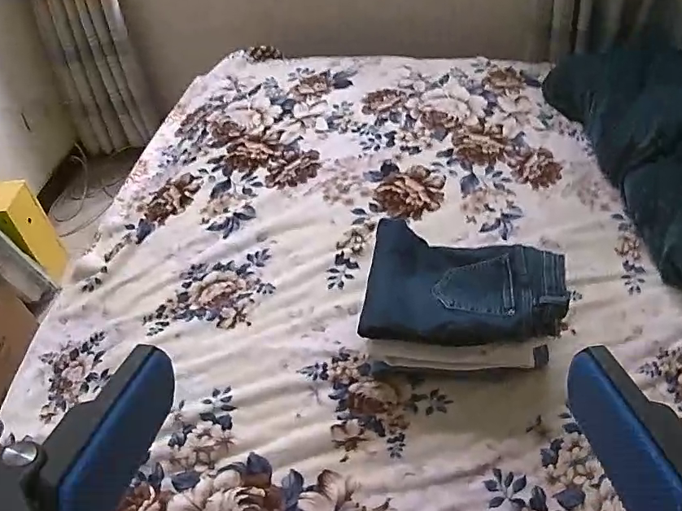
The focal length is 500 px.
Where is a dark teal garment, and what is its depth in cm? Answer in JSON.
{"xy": [443, 296], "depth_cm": 72.3}
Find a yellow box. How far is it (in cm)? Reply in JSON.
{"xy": [8, 204], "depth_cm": 128.4}
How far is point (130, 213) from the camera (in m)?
1.073
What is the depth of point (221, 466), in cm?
64.2
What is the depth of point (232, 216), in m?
1.032
